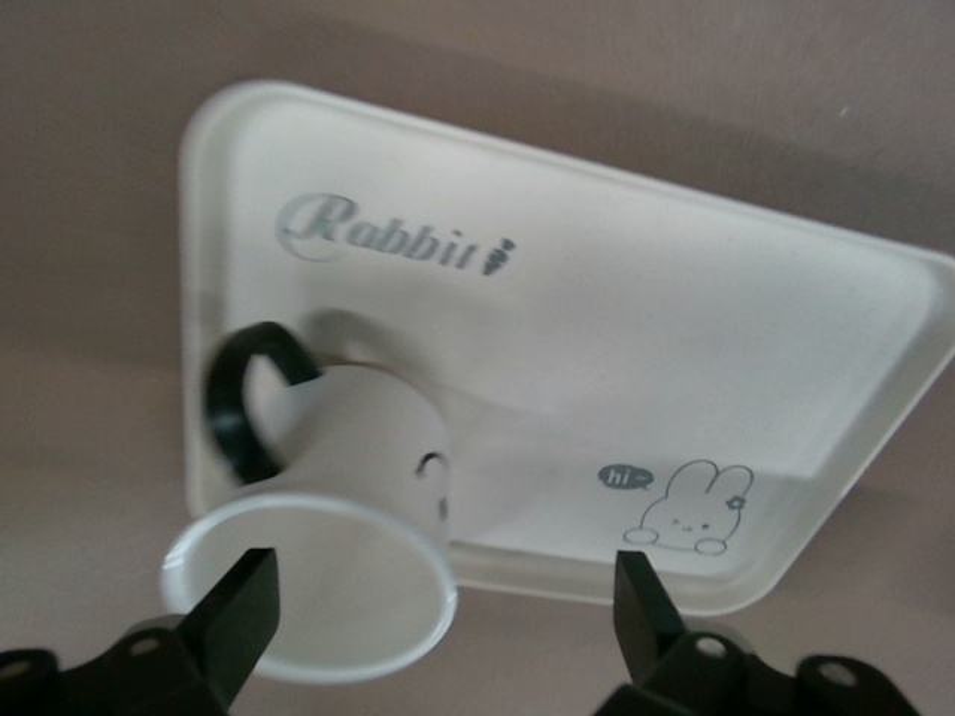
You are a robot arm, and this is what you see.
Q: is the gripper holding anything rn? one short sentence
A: No, the jaws are open and not holding anything.
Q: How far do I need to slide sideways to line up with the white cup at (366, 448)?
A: 2.9 cm left
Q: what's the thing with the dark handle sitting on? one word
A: Tray
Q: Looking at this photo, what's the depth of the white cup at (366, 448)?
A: 19.7 cm
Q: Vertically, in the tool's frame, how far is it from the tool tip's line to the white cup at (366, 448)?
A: 3.1 cm up
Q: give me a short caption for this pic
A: Mug on a white rabbit tray
